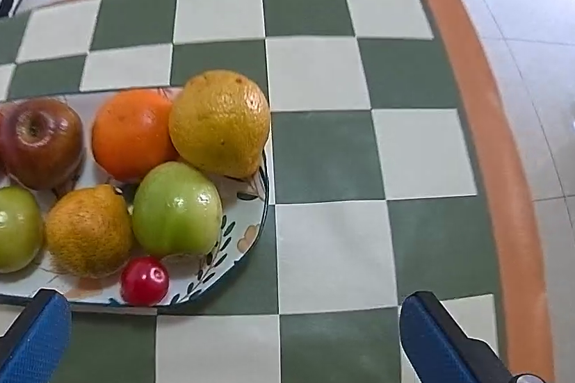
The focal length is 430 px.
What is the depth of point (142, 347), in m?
0.261
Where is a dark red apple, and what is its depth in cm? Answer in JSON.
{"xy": [41, 137], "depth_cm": 26.0}
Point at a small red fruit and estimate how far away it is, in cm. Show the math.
Position in the image: (145, 281)
Endpoints: (144, 256), (144, 305)
Span in the image = 305 - 256 = 49 px
Actual span ≈ 2.9 cm
Depth = focal length · actual span / span in the image = 430 · 2.9 / 49 = 25.4 cm
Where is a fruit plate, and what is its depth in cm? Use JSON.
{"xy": [195, 274], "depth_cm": 26.1}
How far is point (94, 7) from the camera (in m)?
0.386
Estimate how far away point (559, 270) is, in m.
0.906
